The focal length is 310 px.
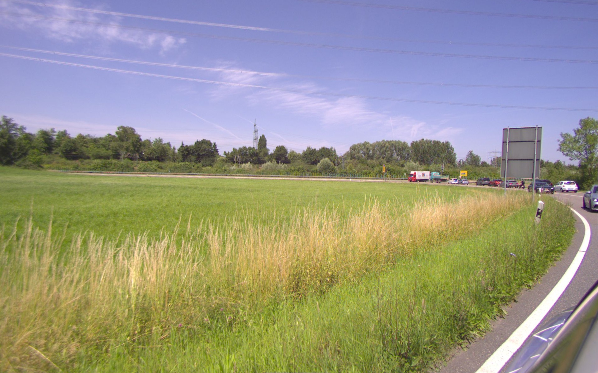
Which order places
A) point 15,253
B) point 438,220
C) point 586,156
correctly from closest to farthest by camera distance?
1. point 438,220
2. point 15,253
3. point 586,156

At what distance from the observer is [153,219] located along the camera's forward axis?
16.4 meters

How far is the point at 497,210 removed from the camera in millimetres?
11859

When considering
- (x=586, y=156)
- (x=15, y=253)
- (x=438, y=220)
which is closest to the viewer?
(x=438, y=220)

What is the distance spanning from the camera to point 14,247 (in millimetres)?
10367

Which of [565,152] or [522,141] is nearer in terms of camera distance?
[522,141]

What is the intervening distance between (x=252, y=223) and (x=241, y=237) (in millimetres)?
3676

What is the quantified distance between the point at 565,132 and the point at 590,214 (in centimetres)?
4393

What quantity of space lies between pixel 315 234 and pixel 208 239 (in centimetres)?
469

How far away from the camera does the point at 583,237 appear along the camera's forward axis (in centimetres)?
857

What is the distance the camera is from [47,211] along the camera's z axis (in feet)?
58.3

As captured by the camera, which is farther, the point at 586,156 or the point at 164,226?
the point at 586,156

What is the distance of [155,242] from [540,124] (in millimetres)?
20147

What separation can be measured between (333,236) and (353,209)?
32.8 feet

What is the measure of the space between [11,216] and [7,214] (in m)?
2.18

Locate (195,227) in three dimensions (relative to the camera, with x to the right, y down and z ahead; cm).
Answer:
(-461, 202, 1436)

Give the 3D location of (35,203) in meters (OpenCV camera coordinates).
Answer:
(-17.88, 1.37, 21.34)

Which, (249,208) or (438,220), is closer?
(438,220)

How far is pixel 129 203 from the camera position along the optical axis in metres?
22.8

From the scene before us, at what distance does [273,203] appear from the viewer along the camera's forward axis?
2605 cm

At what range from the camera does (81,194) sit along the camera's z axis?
27298 mm

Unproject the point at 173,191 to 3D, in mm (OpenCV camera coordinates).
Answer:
(-12481, 904, 31838)

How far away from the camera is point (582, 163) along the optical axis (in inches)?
1788
